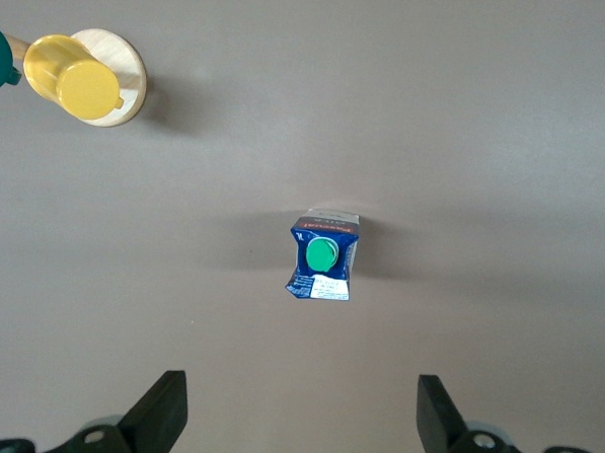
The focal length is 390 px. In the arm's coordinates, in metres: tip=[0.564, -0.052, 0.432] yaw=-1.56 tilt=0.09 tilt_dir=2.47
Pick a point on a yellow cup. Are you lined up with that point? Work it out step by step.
Yellow cup: pixel (64, 73)
Where the gripper would land: (331, 271)
Error right in the picture ≈ -0.281 m
Error up in the picture ≈ 0.209 m
Picture right, in the arm's axes = (cos(yaw), sin(yaw)) = (cos(-1.56), sin(-1.56)) = (0.011, -1.000)
Picture up, in the arm's axes = (-sin(yaw), cos(yaw)) = (1.000, 0.011)
Move = error right * picture right + error up * picture up = -0.281 * (0.011, -1.000) + 0.209 * (1.000, 0.011) = (0.206, 0.283) m
Goal = tip + move = (0.564, -0.052) + (0.206, 0.283) = (0.770, 0.231) m
Length of the move = sqrt(0.206^2 + 0.283^2) = 0.350 m
Lined up (within 0.02 m)? 0.350 >= 0.02, so no
